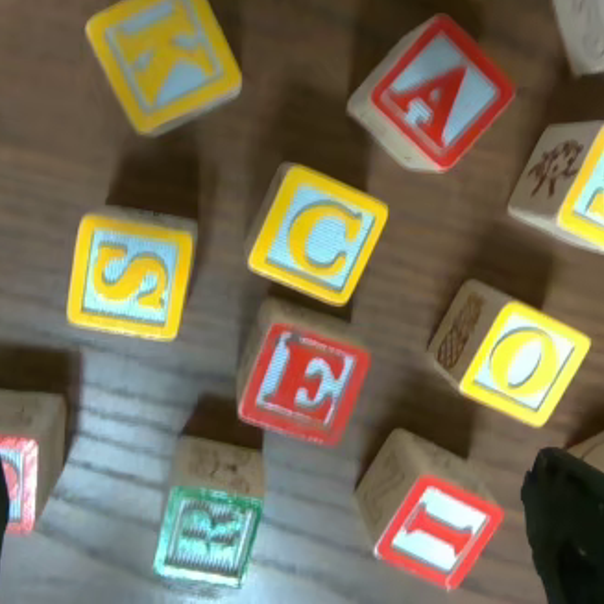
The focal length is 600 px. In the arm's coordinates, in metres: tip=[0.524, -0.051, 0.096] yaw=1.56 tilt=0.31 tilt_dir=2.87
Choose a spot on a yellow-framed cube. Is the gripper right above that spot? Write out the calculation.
Yellow-framed cube: at (135, 244)
Spot straight below the gripper: (233, 330)
Gap right in the image ≈ -0.026 m
Gap up in the image ≈ 0.031 m
Image right, in the arm's axes = (cos(yaw), sin(yaw)) = (cos(1.56), sin(1.56)) = (0.011, 1.000)
Image up, in the arm's axes = (-sin(yaw), cos(yaw)) = (-1.000, 0.011)
Move = gap right × image right + gap up × image up = -0.026 × (0.011, 1.000) + 0.031 × (-1.000, 0.011) = (-0.031, -0.026) m
Target = tip + move = (0.524, -0.051) + (-0.031, -0.026) = (0.493, -0.077) m
Length of the move = √((-0.031)² + (-0.026)²) = 0.040 m
Lined up (within 0.02 m)? 0.040 ≥ 0.02, so no
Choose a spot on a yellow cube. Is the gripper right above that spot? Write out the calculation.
Yellow cube: at (156, 37)
Spot straight below the gripper: (233, 330)
Gap right in the image ≈ -0.021 m
Gap up in the image ≈ 0.082 m
Image right, in the arm's axes = (cos(yaw), sin(yaw)) = (cos(1.56), sin(1.56)) = (0.011, 1.000)
Image up, in the arm's axes = (-sin(yaw), cos(yaw)) = (-1.000, 0.011)
Move = gap right × image right + gap up × image up = -0.021 × (0.011, 1.000) + 0.082 × (-1.000, 0.011) = (-0.082, -0.020) m
Target = tip + move = (0.524, -0.051) + (-0.082, -0.020) = (0.442, -0.071) m
Length of the move = √((-0.082)² + (-0.020)²) = 0.084 m
Lined up (within 0.02 m)? 0.084 ≥ 0.02, so no
